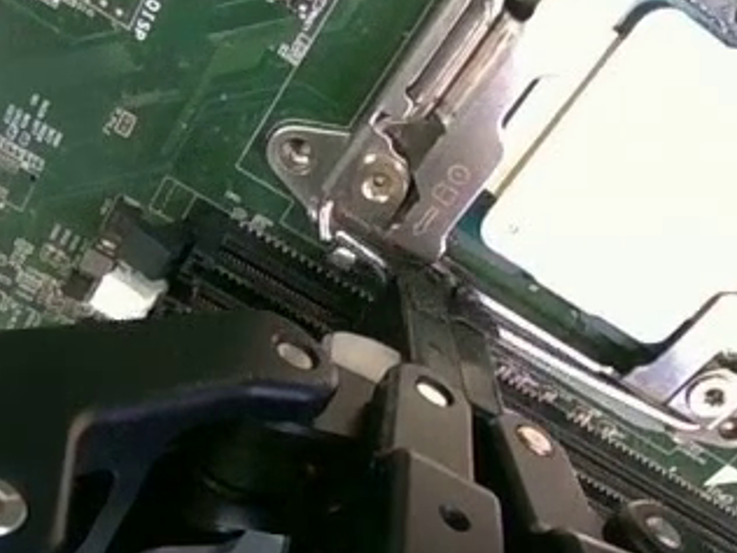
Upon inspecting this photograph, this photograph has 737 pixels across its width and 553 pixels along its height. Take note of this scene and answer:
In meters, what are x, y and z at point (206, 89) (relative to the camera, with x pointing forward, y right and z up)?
(0.144, -0.025, 0.028)

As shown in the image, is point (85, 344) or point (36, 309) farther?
point (36, 309)

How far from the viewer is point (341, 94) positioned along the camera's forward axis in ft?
0.47

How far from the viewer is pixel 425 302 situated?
147 millimetres

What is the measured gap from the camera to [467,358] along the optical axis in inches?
5.40

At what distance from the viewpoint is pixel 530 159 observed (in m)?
0.14

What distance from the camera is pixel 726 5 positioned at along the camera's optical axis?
0.13 meters

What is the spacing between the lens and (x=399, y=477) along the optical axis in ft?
0.30

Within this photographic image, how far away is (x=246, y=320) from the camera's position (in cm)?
11.2

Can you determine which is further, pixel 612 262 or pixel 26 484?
pixel 612 262

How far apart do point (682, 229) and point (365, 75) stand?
53 mm

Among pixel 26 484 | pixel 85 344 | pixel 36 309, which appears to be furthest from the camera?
pixel 36 309

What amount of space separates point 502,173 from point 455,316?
0.079 ft

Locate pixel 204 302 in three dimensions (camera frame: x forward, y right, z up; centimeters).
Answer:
(15.7, -2.8, -0.5)

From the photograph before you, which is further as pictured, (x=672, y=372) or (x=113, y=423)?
(x=672, y=372)

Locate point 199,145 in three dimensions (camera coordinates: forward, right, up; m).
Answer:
(0.149, -0.027, 0.020)

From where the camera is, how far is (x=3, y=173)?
0.15 metres

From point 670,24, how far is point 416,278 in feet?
0.17

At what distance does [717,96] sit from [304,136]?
6.0cm

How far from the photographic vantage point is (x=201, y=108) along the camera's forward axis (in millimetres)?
146

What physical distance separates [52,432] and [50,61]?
0.08 m

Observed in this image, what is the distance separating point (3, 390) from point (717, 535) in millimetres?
145

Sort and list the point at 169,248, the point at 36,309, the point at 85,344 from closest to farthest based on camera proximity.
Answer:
the point at 85,344
the point at 169,248
the point at 36,309
